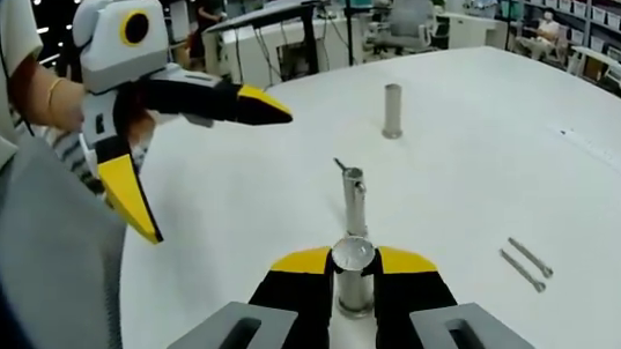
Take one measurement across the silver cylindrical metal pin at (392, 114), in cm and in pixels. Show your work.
Real size ≈ 6.5 cm
Endpoints: (392, 84), (392, 138)
Apparent size = 138 − 84 = 54 px
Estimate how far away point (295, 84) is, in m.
0.51
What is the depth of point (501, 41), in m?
3.02
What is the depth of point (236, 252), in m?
0.17
